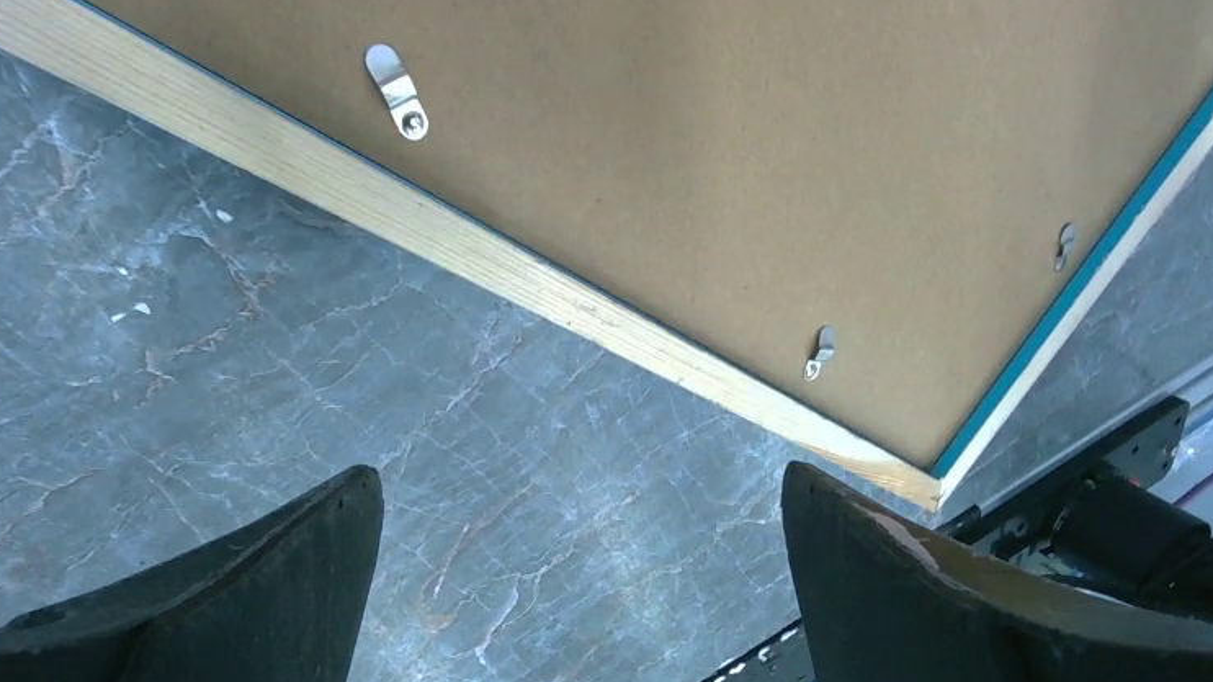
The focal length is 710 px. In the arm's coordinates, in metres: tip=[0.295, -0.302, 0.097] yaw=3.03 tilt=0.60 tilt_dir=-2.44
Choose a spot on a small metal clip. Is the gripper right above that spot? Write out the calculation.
Small metal clip: at (381, 59)
Where the gripper would land: (462, 335)
Offset right in the image ~ -0.017 m
Offset up in the image ~ 0.079 m
Image right, in the arm's axes = (cos(yaw), sin(yaw)) = (cos(3.03), sin(3.03)) = (-0.994, 0.111)
Image up, in the arm's axes = (-sin(yaw), cos(yaw)) = (-0.111, -0.994)
Move = offset right * image right + offset up * image up = -0.017 * (-0.994, 0.111) + 0.079 * (-0.111, -0.994) = (0.008, -0.080) m
New position = tip + move = (0.295, -0.302) + (0.008, -0.080) = (0.303, -0.382) m
Distance to move = sqrt(0.008**2 + (-0.080)**2) = 0.080 m
Lined up (within 0.02 m)? 0.080 >= 0.02, so no
